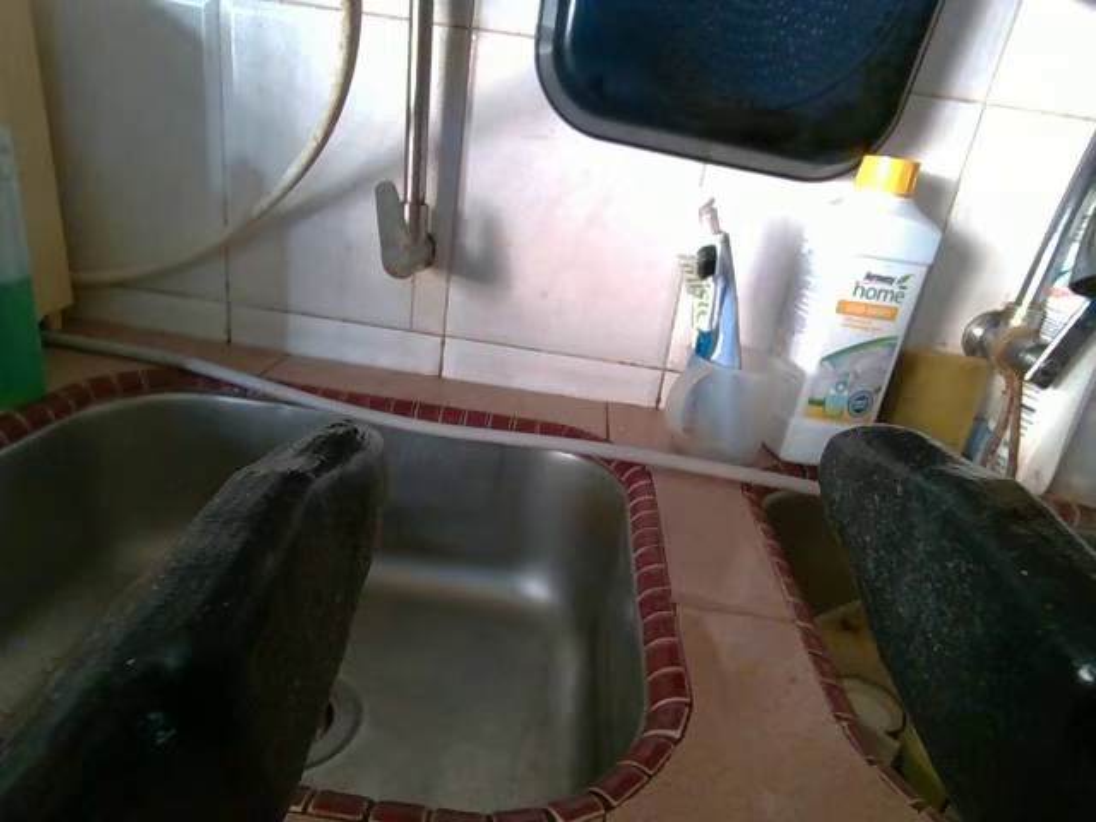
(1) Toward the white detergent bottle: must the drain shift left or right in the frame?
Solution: right
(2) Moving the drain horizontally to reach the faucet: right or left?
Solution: right
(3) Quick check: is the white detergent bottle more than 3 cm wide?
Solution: yes
